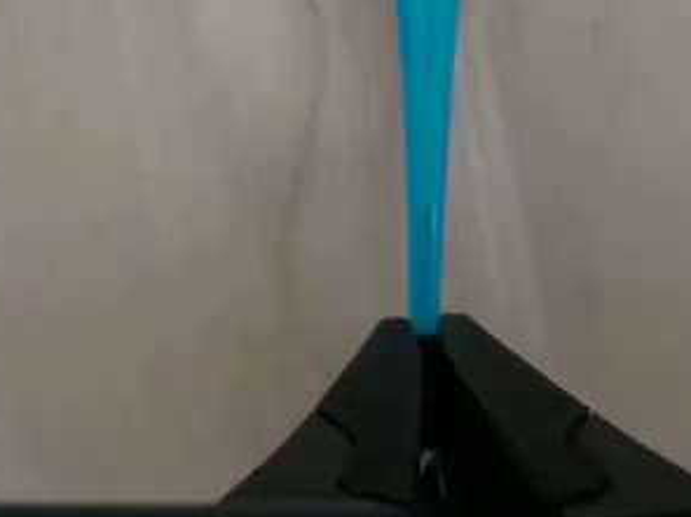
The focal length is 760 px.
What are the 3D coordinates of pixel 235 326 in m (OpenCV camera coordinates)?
(-0.018, 0.011, 0.121)

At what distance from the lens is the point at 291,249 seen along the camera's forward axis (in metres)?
0.12

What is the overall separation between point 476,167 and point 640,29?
35 millimetres

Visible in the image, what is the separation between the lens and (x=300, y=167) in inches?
4.75

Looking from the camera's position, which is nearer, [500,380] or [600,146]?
[500,380]

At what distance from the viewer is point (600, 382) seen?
0.12 m

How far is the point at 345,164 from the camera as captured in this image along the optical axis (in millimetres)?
121

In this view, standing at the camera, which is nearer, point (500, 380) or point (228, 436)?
point (500, 380)

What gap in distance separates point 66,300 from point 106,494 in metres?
0.03

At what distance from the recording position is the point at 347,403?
0.253 ft

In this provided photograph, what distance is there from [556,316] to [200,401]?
5.8 cm

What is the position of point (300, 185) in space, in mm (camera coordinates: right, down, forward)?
(-7, -12, 121)

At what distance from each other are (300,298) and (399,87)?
0.04 meters

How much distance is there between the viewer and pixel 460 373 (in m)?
0.09

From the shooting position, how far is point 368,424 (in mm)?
72

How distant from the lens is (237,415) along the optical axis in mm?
122

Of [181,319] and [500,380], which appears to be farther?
[181,319]

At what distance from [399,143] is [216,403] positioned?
5.1 centimetres

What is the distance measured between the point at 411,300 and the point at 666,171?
0.05 m

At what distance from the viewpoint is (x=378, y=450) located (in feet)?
0.22

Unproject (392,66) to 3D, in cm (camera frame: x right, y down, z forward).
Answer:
(0.7, -3.1, 12.0)
